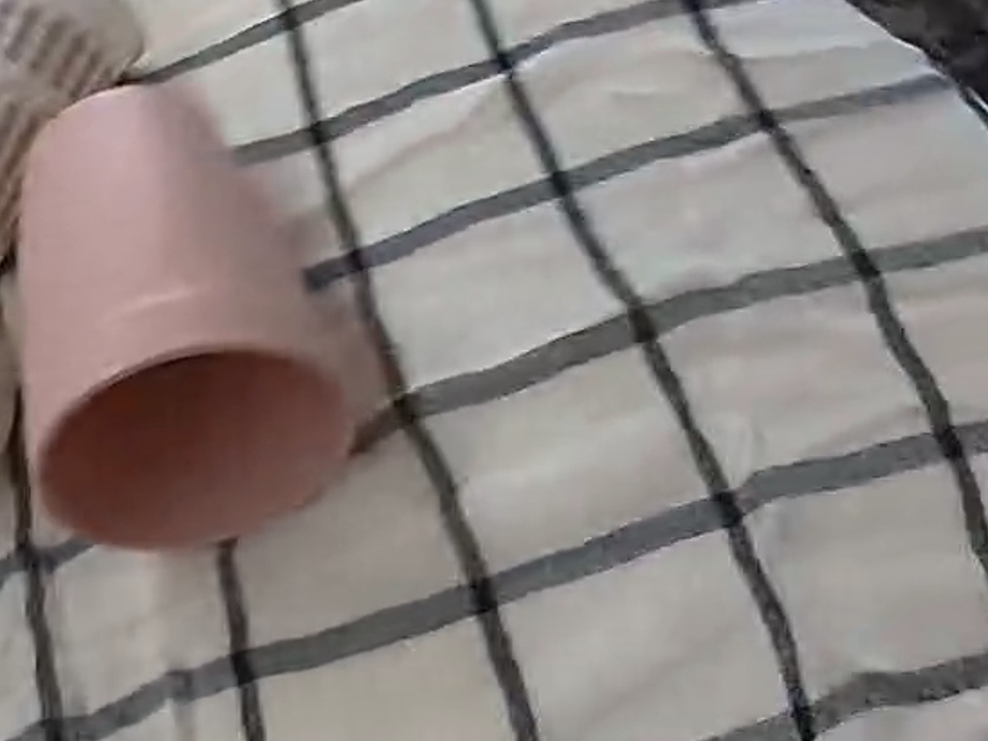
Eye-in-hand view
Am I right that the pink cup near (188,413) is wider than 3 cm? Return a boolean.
True
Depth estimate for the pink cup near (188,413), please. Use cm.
26.7 cm.
